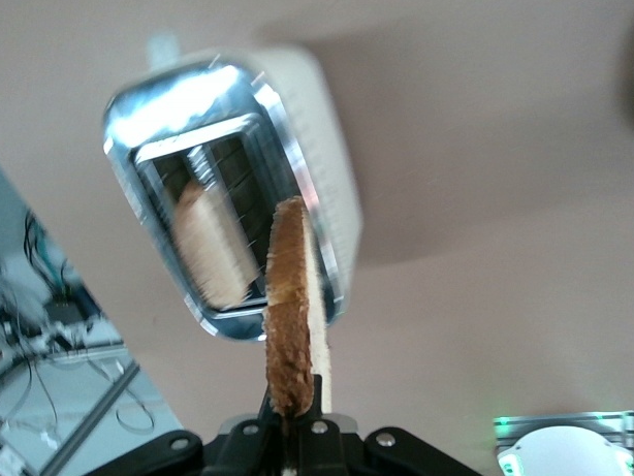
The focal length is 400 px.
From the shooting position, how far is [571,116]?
0.409 m

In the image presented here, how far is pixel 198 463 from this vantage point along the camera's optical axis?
0.108m

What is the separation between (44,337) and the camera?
6.097ft

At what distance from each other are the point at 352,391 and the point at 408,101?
46.4 centimetres

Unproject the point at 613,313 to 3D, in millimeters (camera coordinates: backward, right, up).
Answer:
(-505, 382, -97)

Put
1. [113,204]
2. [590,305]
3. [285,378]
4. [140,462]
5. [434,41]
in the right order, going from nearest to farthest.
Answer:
[140,462] < [285,378] < [434,41] < [590,305] < [113,204]

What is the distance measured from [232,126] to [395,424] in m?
0.595

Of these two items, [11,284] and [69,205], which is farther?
[11,284]

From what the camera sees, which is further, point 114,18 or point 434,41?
point 114,18

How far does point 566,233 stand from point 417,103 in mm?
236

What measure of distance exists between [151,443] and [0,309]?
2228mm

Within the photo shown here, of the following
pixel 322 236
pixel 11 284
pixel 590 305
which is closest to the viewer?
pixel 322 236

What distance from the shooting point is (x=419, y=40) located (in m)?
0.403

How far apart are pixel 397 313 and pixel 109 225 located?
0.432 metres

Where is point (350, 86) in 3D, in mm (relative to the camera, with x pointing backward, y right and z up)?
(-435, 36, 164)

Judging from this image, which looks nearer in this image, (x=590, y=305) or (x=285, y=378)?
(x=285, y=378)

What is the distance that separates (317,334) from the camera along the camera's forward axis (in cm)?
16.3

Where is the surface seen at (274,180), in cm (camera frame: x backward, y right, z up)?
(-30.1, -3.2, 4.3)

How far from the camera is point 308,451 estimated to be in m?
0.101

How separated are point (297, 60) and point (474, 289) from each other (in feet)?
1.180

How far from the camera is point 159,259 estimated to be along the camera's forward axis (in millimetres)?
593

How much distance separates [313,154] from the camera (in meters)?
0.322

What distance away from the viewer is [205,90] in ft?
0.908
